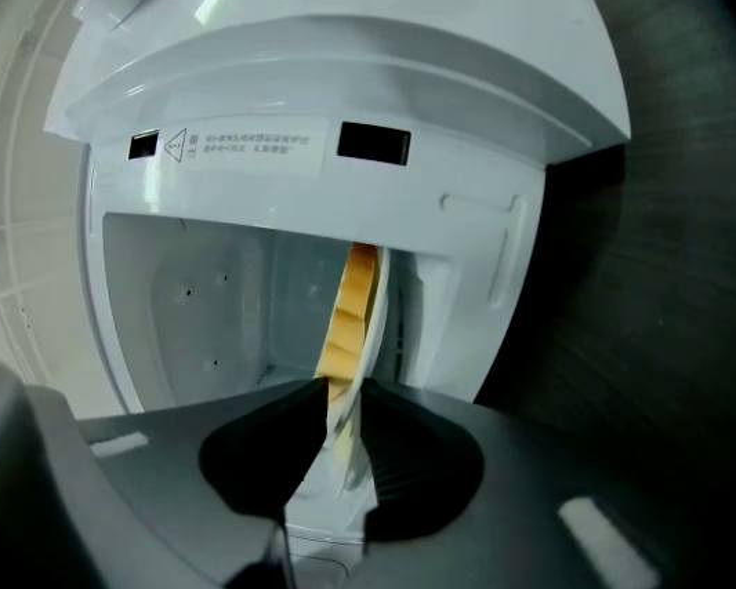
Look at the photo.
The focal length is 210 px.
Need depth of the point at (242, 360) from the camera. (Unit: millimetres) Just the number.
306
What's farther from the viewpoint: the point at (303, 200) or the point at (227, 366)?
point at (227, 366)
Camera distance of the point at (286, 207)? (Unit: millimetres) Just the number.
72
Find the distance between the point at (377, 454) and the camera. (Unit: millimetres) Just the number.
85
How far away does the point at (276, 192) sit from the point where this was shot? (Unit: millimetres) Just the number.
69
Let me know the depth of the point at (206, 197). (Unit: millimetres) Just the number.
68
